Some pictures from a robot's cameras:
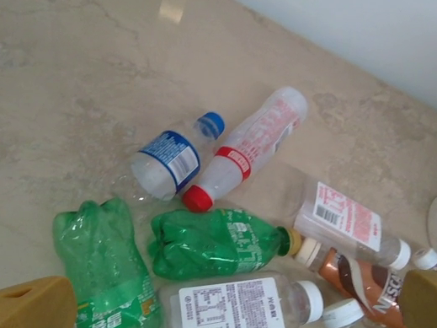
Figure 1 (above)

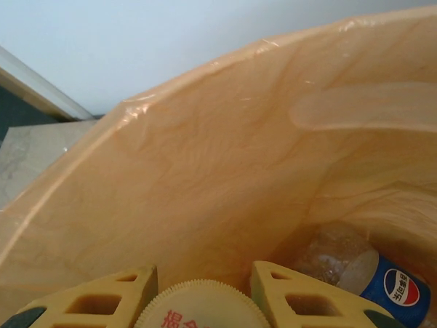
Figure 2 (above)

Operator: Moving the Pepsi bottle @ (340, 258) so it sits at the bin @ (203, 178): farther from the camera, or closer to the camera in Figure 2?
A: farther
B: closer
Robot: B: closer
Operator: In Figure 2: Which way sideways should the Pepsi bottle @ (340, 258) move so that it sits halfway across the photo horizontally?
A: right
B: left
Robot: B: left
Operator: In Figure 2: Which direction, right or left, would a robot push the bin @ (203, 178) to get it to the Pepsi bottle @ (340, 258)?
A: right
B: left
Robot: A: right
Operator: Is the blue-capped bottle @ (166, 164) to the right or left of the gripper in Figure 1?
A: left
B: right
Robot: A: left
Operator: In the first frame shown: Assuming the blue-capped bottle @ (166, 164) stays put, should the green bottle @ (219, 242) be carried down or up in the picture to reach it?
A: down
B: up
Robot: B: up
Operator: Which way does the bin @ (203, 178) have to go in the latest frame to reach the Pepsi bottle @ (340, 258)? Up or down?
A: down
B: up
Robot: A: down
